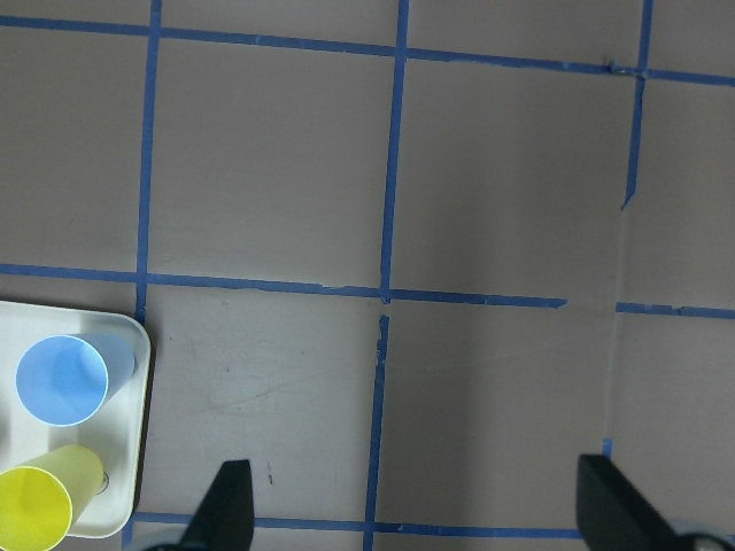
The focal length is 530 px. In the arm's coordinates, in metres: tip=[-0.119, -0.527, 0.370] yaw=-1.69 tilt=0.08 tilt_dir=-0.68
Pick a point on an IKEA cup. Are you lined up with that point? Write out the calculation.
IKEA cup: at (70, 373)
Spot straight below the gripper: (367, 321)
Error right in the image ~ -0.267 m
Error up in the image ~ -0.038 m
Image right, in the arm's axes = (cos(yaw), sin(yaw)) = (cos(-1.69), sin(-1.69)) = (-0.119, -0.993)
Image up, in the arm's axes = (-sin(yaw), cos(yaw)) = (0.993, -0.119)
Move = error right * image right + error up * image up = -0.267 * (-0.119, -0.993) + (-0.038) * (0.993, -0.119) = (-0.006, 0.270) m
New position = tip + move = (-0.119, -0.527) + (-0.006, 0.270) = (-0.125, -0.257) m
Length of the move = sqrt((-0.006)**2 + 0.270**2) = 0.270 m
Lined up (within 0.02 m)? 0.270 >= 0.02, so no
